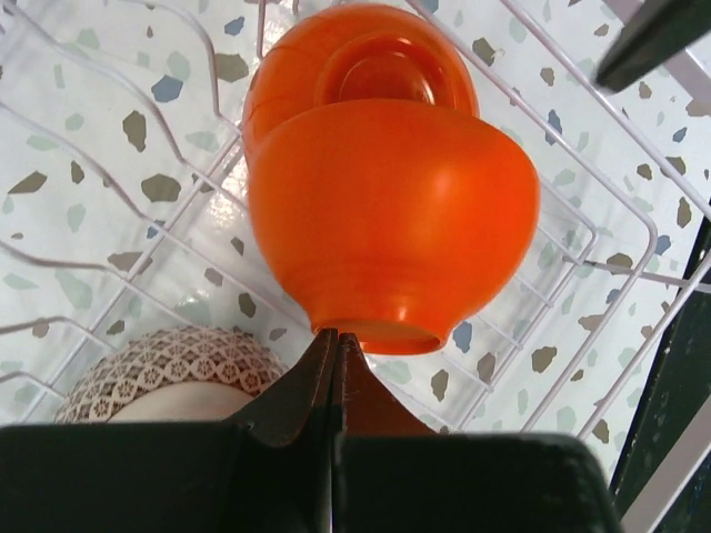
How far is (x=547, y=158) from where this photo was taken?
25.8cm

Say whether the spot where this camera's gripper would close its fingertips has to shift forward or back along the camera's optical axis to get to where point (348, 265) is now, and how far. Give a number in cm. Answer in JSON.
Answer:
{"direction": "back", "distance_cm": 2.3}

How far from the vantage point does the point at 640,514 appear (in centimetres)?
15.9

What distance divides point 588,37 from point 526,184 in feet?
0.605

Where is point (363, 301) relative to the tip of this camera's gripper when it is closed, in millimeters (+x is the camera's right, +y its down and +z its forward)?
(9, -15, -22)

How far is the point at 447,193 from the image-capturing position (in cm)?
12.0

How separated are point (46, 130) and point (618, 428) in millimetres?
378

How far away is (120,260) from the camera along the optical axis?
0.724ft

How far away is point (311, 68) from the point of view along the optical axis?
0.493 ft

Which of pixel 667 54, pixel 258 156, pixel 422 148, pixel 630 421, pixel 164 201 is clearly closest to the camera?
pixel 667 54

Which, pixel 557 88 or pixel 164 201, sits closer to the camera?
pixel 164 201

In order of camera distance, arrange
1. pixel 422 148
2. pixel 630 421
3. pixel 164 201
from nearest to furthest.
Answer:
pixel 422 148
pixel 164 201
pixel 630 421

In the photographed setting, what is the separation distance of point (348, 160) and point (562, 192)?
19.1 centimetres

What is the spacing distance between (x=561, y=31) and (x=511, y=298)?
6.28 inches

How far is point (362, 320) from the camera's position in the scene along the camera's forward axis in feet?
0.422

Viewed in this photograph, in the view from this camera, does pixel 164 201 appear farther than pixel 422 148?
Yes

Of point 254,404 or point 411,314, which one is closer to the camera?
point 254,404

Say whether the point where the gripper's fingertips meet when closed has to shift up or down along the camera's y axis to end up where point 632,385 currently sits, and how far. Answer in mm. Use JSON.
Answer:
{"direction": "down", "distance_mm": 53}

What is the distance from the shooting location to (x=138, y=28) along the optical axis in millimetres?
211

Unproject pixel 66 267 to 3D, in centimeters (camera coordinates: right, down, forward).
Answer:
(-15.0, -0.2, 21.6)

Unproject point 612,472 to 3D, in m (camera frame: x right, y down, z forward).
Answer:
(0.170, 0.138, 0.291)

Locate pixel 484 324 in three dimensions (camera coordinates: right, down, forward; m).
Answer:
(0.074, 0.033, 0.262)

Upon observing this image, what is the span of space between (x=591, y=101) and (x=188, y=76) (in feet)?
0.756

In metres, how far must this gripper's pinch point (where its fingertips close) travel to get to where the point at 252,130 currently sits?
0.083

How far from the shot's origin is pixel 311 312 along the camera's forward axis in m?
0.137

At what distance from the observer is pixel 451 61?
0.507ft
